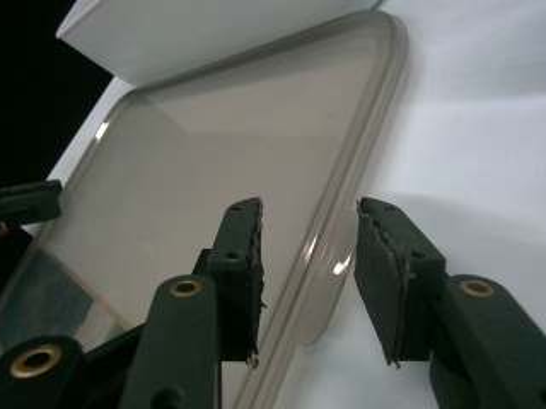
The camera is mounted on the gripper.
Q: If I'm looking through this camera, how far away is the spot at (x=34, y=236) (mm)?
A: 368 mm
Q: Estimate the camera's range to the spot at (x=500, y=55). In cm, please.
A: 11.7 cm
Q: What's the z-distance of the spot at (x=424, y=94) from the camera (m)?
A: 0.130 m
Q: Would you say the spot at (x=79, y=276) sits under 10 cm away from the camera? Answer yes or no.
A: No
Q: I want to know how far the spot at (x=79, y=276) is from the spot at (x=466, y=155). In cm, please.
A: 24.5 cm
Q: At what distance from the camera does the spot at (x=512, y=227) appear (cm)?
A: 9.2 cm
